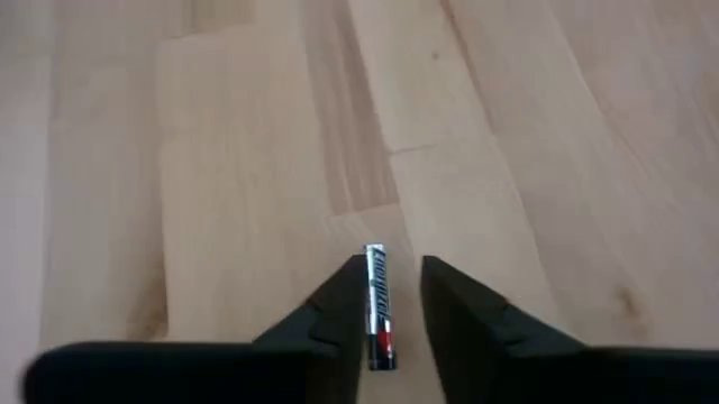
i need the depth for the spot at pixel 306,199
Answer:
14.4 centimeters
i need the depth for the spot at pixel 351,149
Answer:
15.0 centimeters
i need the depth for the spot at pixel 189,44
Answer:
16.7 centimeters
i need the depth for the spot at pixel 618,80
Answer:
15.8 centimeters
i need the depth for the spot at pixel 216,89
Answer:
15.9 centimeters
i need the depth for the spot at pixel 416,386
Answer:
12.3 centimeters
